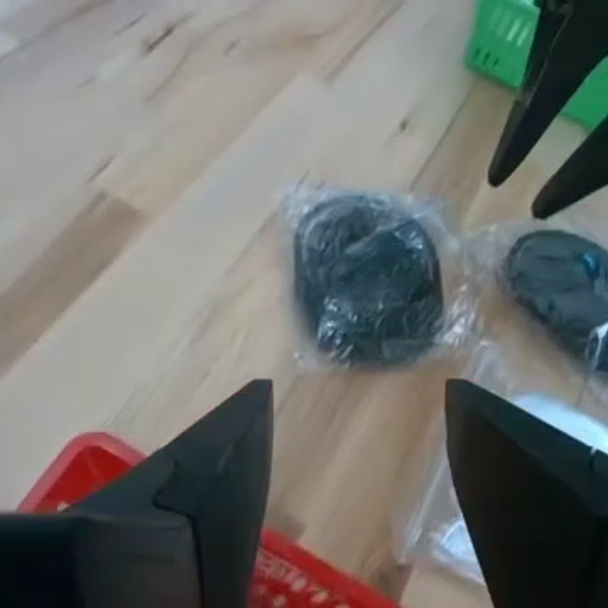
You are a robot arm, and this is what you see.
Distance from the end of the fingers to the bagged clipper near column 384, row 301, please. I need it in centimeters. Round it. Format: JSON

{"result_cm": 15}

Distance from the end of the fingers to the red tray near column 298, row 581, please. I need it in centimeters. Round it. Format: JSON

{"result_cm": 8}

